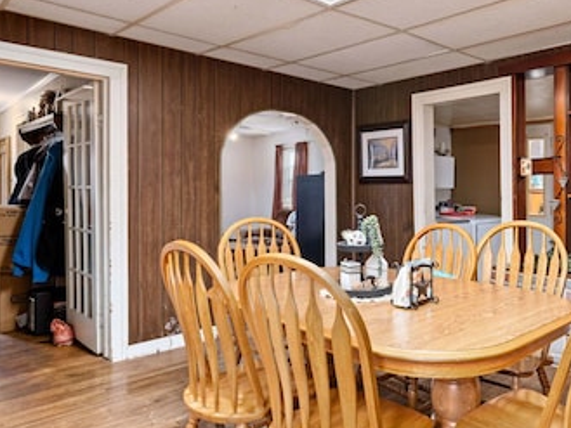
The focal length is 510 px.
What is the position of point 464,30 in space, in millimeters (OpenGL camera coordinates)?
(1193, 1225, -3218)

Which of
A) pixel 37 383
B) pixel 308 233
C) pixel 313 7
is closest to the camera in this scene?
pixel 313 7

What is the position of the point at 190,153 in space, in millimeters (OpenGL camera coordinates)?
(-707, 480, -4264)

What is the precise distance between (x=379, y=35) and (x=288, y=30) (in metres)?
0.61

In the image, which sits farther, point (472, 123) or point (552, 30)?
point (472, 123)

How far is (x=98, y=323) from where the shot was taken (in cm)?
410

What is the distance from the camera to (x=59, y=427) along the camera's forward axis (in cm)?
290

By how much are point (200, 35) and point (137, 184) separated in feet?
3.85

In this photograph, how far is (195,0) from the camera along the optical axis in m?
3.02

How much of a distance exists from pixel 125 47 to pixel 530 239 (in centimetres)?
309

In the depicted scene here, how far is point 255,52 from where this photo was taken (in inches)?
159

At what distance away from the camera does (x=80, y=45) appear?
12.4 ft

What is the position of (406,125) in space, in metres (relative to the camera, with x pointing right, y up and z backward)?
(1.16, 0.84, -4.66)

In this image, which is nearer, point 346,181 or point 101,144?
point 101,144

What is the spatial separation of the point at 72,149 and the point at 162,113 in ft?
3.08

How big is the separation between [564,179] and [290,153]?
5.48 metres

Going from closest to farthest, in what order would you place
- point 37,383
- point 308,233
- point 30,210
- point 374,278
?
1. point 374,278
2. point 37,383
3. point 30,210
4. point 308,233

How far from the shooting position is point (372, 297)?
2.16 meters

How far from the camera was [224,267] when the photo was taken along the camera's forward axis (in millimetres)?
3006

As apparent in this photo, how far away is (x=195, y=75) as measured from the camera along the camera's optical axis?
14.0 ft

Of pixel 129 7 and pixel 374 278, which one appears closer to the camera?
pixel 374 278

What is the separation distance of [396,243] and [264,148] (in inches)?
177

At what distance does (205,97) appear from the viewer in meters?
4.32
